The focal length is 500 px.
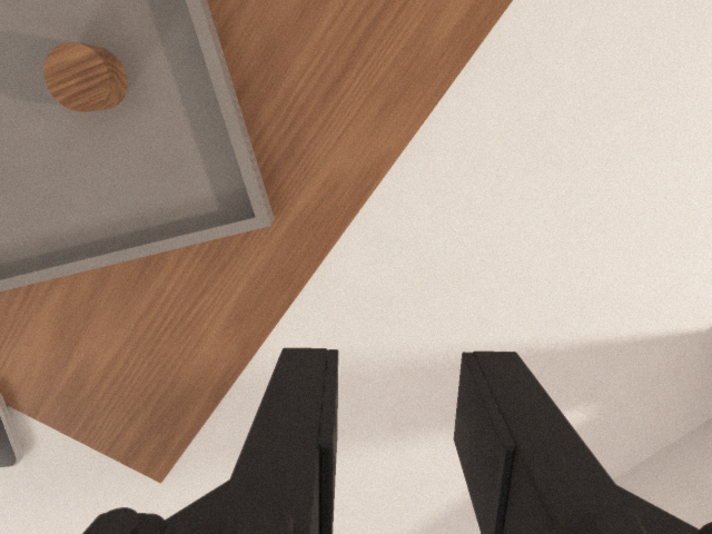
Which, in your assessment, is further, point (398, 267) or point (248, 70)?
point (398, 267)

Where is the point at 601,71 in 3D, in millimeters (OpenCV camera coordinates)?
(156, -124, 319)

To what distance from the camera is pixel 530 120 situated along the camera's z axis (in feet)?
1.079

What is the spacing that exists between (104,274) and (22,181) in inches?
3.09

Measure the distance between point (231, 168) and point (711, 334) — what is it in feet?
1.229

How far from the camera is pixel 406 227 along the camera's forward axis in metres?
0.352

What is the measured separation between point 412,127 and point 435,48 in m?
0.049

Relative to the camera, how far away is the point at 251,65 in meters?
0.314

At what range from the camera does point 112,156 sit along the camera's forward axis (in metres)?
0.329

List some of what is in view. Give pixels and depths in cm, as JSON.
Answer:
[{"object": "tray", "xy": [125, 151], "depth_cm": 32.8}, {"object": "cylinder", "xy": [85, 77], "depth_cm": 29.0}]

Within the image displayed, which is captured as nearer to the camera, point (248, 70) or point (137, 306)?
point (248, 70)

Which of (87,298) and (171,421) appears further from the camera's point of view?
(171,421)

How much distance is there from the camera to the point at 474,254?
0.360m

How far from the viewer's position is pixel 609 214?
35.1 centimetres

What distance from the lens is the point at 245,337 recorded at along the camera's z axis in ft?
1.241

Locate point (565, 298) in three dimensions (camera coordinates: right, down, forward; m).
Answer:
(0.155, 0.023, 0.372)

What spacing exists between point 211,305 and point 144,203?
86mm

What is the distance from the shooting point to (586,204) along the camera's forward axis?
0.348 m
